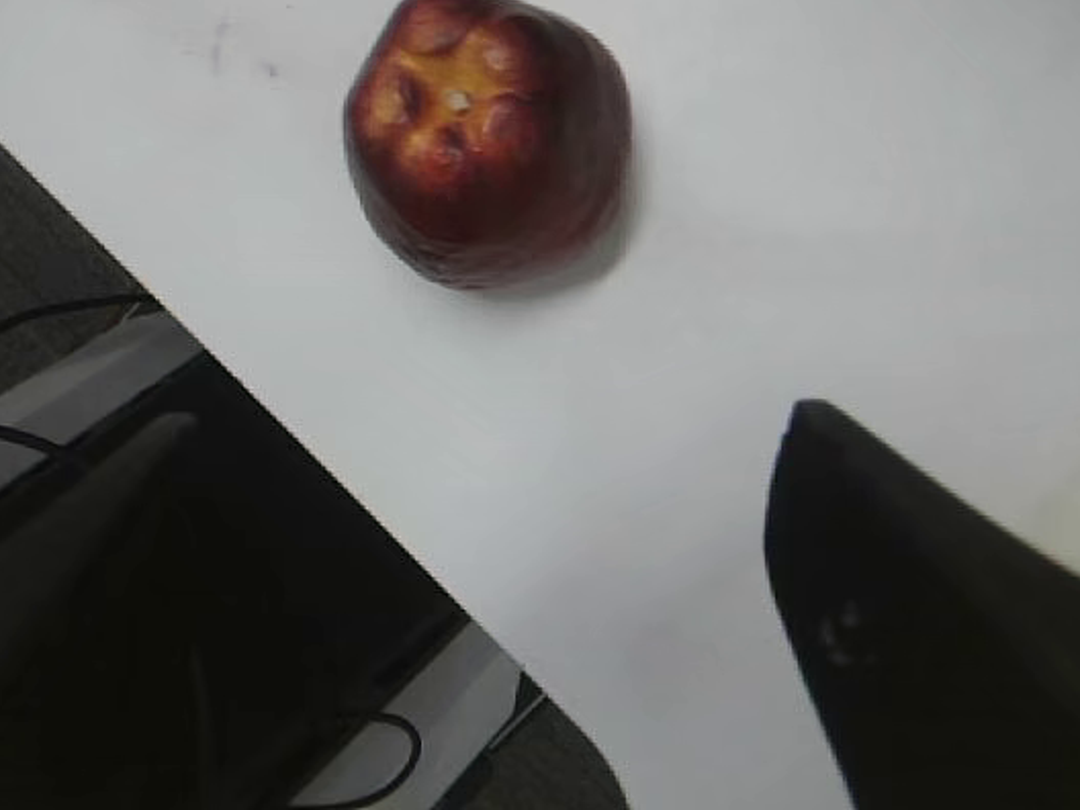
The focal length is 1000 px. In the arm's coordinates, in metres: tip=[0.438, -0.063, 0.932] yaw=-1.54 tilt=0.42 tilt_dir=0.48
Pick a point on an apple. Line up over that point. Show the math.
Apple: pixel (487, 109)
Going straight down, the gripper lands at: (589, 346)
Gap right in the image ≈ -0.015 m
Gap up in the image ≈ 0.055 m
Image right, in the arm's axes = (cos(yaw), sin(yaw)) = (cos(-1.54), sin(-1.54)) = (0.031, -1.000)
Image up, in the arm's axes = (-sin(yaw), cos(yaw)) = (1.000, 0.031)
Move = gap right × image right + gap up × image up = -0.015 × (0.031, -1.000) + 0.055 × (1.000, 0.031) = (0.055, 0.017) m
Goal = tip + move = (0.438, -0.063) + (0.055, 0.017) = (0.493, -0.046) m
Length of the move = √(0.055² + 0.017²) = 0.058 m
Lined up before the move (within 0.02 m)? 0.058 ≥ 0.02, so no
